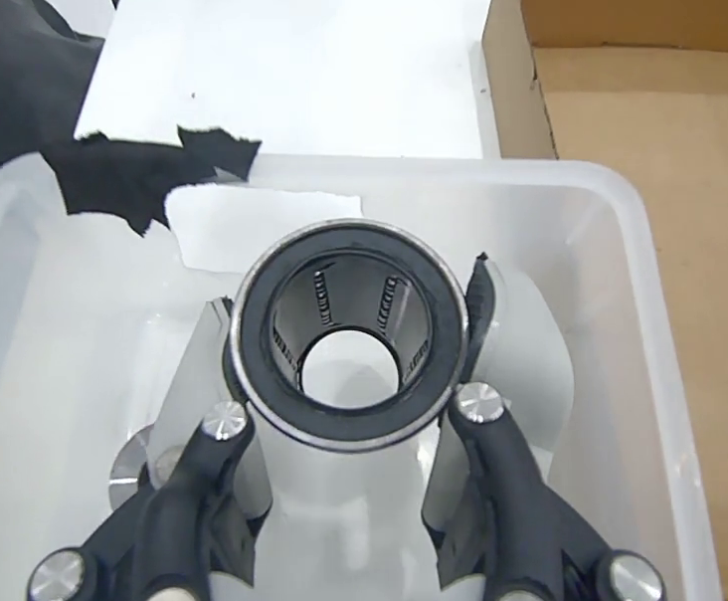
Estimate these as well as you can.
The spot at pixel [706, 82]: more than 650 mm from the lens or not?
nope
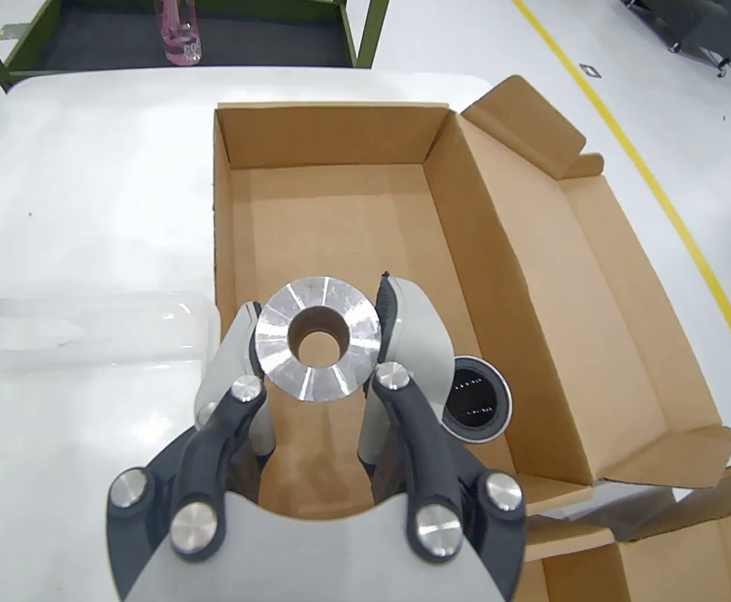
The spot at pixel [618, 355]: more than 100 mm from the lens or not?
yep
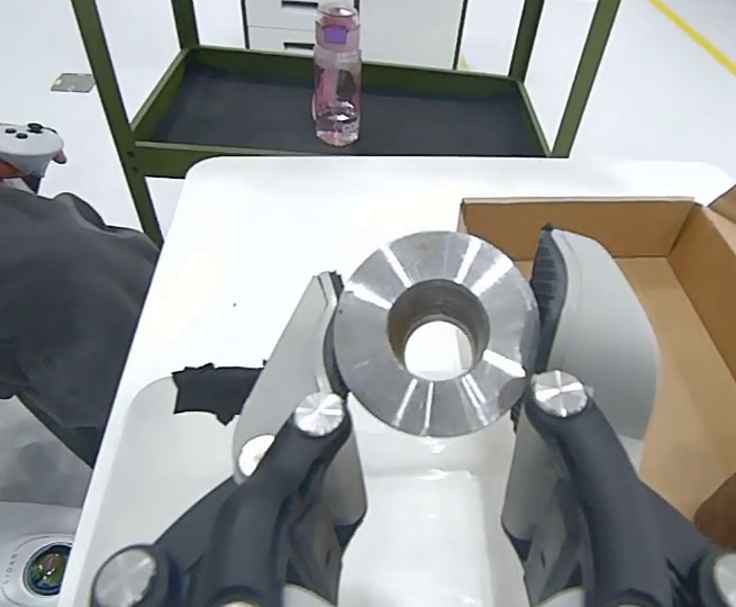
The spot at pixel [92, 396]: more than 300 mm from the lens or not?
yep
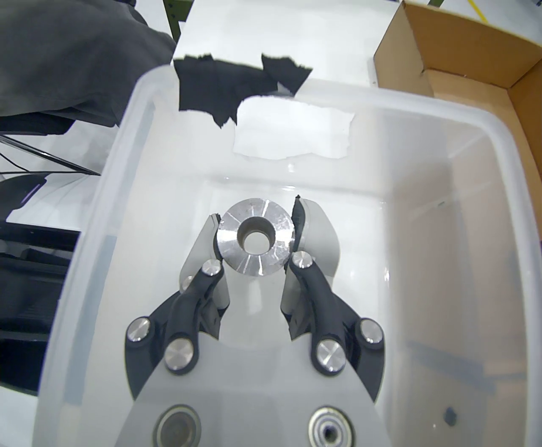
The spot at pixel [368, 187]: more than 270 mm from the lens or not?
nope
